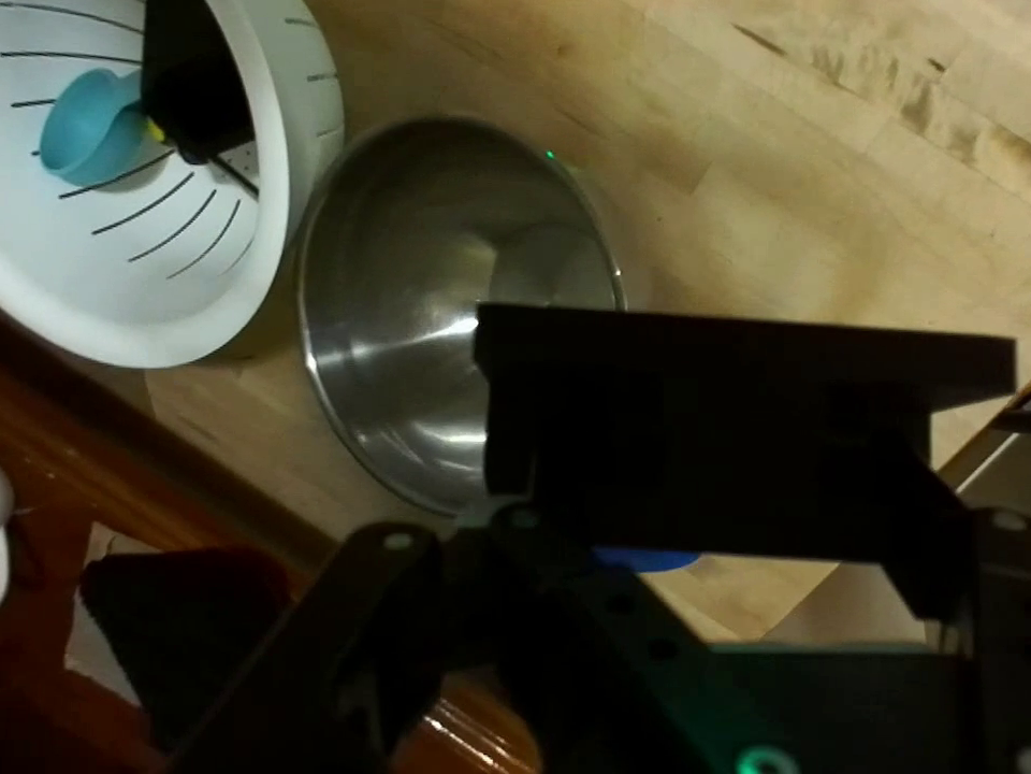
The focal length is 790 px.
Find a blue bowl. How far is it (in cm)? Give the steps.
Position in the image: (95, 122)
Opposite edges: (93, 70), (93, 184)
Span in the image = 184 - 70 = 114 px
Physical span ≈ 6.5 cm
Distance from the camera = focal length × physical span / span in the image = 790 × 6.5 / 114 = 45.0 cm
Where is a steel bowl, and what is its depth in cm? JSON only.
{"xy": [448, 227], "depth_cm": 45.3}
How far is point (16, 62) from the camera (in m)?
0.441
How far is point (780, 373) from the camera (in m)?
0.148
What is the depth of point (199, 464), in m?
0.690
